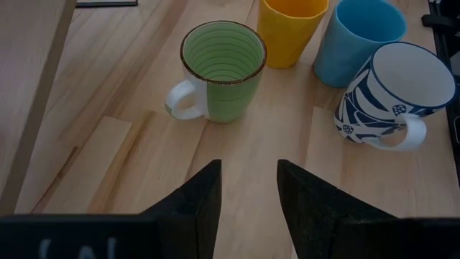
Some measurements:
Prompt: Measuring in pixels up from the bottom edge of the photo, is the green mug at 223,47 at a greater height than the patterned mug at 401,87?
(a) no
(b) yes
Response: b

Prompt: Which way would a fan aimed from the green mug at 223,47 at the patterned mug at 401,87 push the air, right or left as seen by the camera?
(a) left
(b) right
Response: b

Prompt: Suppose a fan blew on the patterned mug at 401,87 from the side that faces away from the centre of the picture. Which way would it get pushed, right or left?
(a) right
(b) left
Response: b

